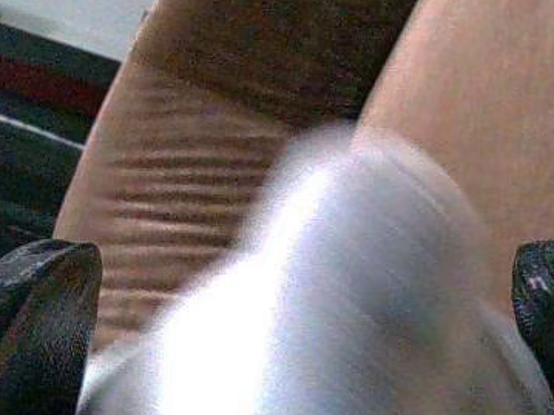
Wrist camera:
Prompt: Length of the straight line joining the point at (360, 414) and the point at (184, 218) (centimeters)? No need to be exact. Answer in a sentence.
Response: Going straight from the point at (360, 414) to the point at (184, 218) covers 78 cm.

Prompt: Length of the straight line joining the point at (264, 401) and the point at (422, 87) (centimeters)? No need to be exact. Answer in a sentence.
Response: Going straight from the point at (264, 401) to the point at (422, 87) covers 54 cm.

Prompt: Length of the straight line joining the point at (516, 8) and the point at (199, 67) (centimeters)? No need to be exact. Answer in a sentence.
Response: Going straight from the point at (516, 8) to the point at (199, 67) covers 47 cm.

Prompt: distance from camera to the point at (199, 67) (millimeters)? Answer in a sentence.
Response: In camera coordinates, the point at (199, 67) has a depth of 839 mm.

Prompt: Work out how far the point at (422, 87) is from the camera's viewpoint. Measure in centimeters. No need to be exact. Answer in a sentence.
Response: The depth of the point at (422, 87) is 57 cm.

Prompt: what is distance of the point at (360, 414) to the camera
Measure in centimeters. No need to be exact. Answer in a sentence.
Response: The point at (360, 414) appears at a camera distance of 6 cm.

